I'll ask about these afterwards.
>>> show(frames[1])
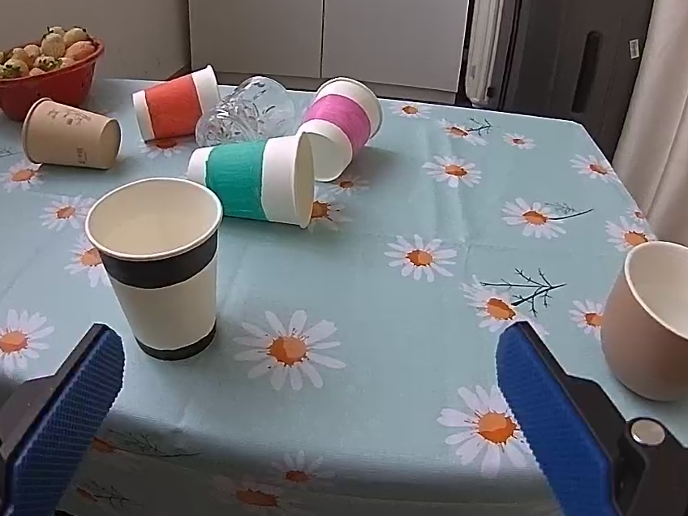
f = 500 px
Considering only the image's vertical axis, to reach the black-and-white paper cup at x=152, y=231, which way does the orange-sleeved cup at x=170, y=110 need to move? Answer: down
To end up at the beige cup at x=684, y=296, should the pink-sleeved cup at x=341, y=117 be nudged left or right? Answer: right
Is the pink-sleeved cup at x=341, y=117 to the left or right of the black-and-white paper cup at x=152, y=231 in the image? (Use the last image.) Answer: right
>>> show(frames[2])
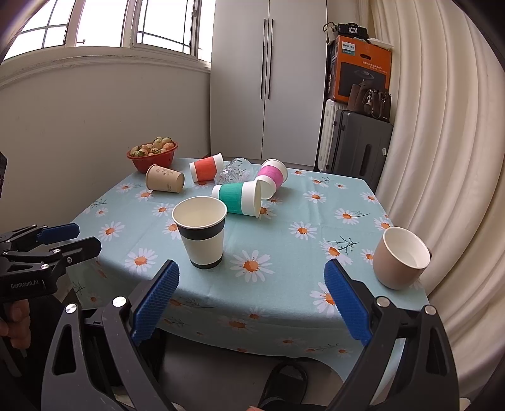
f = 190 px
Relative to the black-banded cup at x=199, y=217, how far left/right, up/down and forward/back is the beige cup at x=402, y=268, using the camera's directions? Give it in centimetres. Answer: right: 29.0, then down: 7.2, then back: 7.2
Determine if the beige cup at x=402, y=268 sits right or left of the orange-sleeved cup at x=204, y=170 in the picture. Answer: right
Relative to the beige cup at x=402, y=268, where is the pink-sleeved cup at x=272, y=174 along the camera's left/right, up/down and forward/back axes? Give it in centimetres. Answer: left: 16.4, then up: 16.6, then forward: 24.5
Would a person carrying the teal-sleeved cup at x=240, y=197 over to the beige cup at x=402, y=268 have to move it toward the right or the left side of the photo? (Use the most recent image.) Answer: right
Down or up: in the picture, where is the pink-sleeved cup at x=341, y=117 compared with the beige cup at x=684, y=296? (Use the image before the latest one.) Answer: up
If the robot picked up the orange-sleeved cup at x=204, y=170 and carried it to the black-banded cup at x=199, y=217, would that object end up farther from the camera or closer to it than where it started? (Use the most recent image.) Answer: closer
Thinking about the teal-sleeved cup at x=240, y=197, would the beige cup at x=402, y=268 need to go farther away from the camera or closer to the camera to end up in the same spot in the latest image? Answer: farther
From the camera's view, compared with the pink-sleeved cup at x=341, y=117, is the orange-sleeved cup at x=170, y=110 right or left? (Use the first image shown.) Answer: left
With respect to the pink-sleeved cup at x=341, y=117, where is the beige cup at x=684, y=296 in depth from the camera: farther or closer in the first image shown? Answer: closer
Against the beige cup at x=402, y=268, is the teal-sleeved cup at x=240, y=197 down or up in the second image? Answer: up
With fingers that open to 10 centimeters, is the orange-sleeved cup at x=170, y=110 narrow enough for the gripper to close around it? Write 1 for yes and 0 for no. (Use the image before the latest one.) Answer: 1
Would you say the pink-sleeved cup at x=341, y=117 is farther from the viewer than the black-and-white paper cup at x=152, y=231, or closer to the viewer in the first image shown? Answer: farther
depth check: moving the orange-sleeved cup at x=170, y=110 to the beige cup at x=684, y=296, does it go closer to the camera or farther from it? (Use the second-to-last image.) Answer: closer
